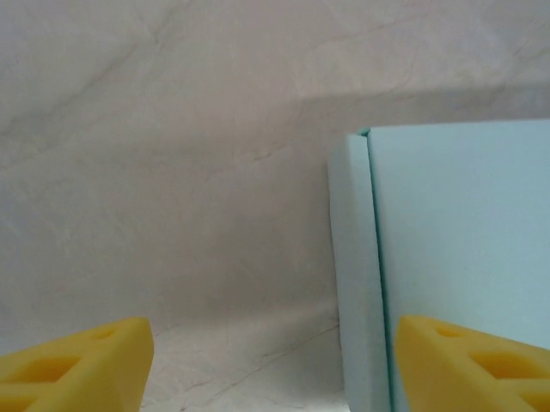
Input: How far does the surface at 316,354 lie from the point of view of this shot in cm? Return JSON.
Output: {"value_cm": 14.3}
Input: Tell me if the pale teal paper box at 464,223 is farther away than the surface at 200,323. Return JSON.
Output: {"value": false}
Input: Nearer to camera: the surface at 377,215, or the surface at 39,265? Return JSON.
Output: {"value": "surface at 377,215"}
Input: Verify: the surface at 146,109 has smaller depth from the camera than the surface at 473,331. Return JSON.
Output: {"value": false}
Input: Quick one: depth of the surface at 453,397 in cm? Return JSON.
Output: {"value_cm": 6.6}
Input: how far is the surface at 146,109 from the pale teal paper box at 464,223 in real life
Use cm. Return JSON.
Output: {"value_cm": 13.3}
